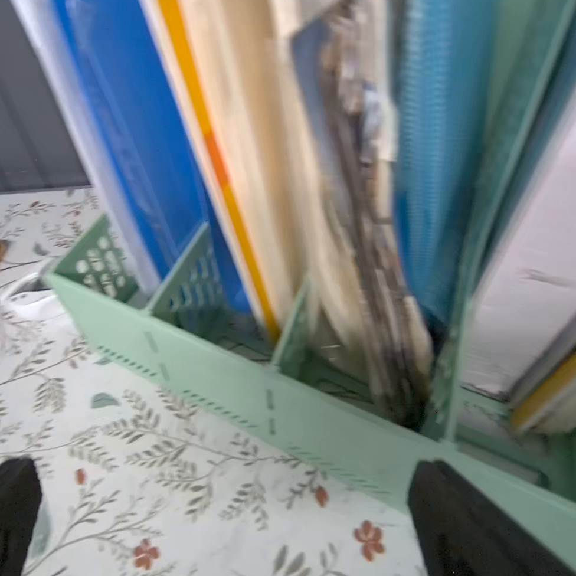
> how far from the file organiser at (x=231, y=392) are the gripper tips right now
5.8 inches
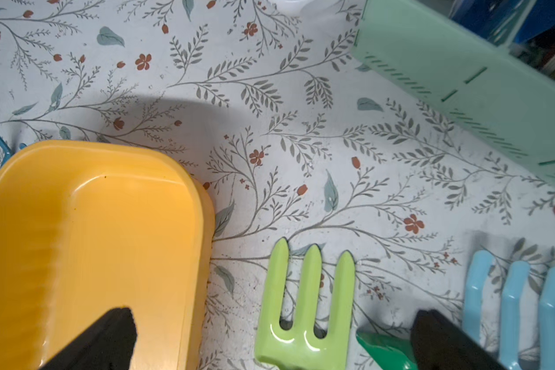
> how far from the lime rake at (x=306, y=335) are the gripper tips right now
6.4 inches
